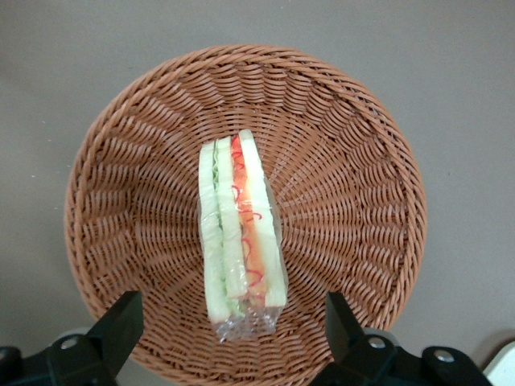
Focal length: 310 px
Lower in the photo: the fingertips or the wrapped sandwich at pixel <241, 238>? the fingertips
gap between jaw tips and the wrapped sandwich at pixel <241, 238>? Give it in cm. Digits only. 4.5
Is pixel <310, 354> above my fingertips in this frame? no
